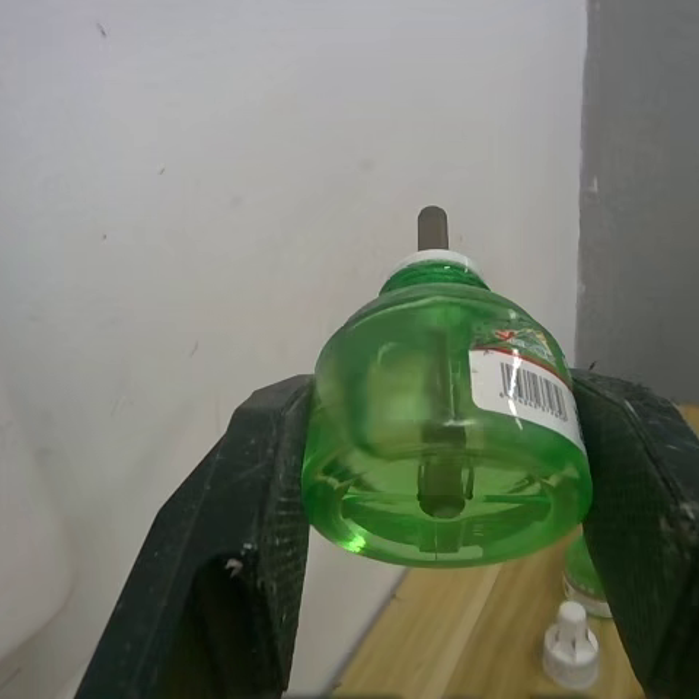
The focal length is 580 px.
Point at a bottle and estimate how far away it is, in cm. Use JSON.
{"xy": [446, 462], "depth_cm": 7.3}
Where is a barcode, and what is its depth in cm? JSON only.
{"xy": [530, 389], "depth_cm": 7.7}
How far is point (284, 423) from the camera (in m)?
0.079
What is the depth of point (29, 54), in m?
0.136
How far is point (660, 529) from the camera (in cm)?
6.4
